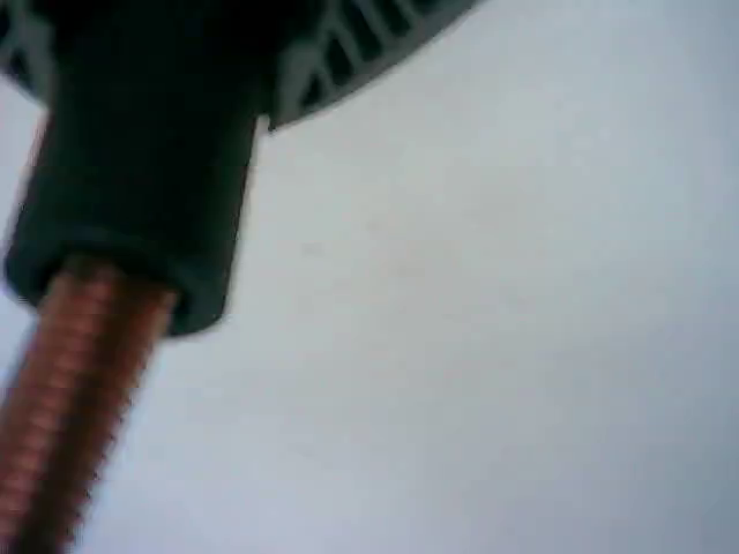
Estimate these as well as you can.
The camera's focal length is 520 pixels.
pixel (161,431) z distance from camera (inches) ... 8.0
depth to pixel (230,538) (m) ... 0.184
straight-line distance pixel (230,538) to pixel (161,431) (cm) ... 4.9
